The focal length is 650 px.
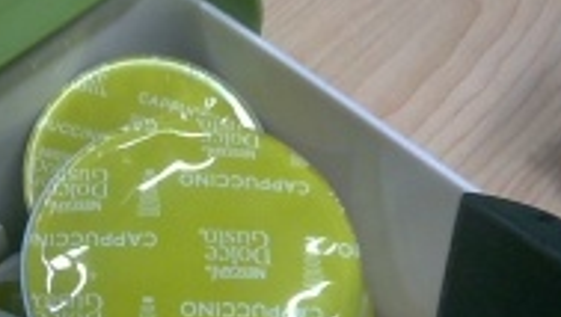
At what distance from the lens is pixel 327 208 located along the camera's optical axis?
11.0 cm

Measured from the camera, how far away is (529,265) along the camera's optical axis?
8.6 centimetres

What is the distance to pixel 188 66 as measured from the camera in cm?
14.1

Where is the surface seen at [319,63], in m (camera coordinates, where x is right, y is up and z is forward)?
(0.015, 0.042, 0.303)

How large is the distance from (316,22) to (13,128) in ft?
0.700

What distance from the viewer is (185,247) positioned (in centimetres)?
10.0

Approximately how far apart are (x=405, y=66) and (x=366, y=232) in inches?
7.10

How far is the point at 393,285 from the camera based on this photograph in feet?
0.497

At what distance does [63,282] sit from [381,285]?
83mm

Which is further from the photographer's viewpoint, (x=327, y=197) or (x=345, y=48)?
(x=345, y=48)

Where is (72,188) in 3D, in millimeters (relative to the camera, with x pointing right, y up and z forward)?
(-34, -5, 100)

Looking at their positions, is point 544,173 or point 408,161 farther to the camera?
point 544,173

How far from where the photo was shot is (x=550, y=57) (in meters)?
0.340

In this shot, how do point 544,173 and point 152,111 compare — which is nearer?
point 152,111

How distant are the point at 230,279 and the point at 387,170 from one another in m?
0.047

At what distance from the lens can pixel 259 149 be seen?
0.366 feet

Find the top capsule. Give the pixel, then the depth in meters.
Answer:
(191, 288), 0.097 meters

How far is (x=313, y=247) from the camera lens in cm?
10.6
